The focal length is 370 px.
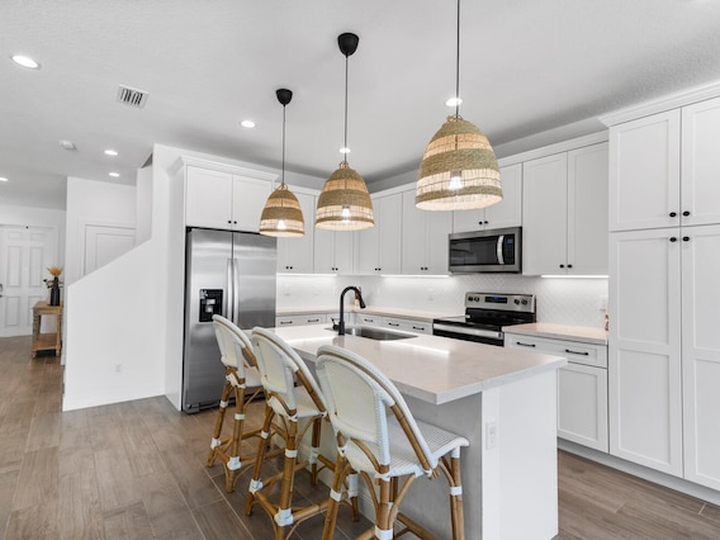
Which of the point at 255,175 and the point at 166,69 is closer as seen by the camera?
the point at 166,69

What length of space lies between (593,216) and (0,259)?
9.96 meters

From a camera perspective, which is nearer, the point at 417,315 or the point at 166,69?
the point at 166,69

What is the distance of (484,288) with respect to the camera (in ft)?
13.8

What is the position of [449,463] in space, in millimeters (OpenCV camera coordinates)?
(366, 801, 1568)

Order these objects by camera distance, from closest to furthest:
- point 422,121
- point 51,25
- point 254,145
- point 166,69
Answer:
point 51,25, point 166,69, point 422,121, point 254,145

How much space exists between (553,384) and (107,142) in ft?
15.5

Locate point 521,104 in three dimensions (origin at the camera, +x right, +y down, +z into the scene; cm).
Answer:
(131, -135, 312)

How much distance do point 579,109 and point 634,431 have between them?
8.26 feet

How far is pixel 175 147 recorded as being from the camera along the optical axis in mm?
4162

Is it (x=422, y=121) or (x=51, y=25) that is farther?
(x=422, y=121)

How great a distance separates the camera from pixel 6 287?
723 cm

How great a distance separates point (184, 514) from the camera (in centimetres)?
206

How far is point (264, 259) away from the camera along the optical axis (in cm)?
416

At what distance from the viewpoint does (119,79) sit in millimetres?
2677

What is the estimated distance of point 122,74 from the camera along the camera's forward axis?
261cm

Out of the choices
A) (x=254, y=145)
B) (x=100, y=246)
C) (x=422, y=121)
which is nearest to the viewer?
(x=422, y=121)

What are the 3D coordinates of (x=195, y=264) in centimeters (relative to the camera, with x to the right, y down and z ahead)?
(-166, -6, 368)

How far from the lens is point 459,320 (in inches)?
156

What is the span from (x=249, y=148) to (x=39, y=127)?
2020mm

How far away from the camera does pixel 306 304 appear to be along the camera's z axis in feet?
17.3

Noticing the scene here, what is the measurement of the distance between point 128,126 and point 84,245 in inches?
118

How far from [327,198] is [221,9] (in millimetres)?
1148
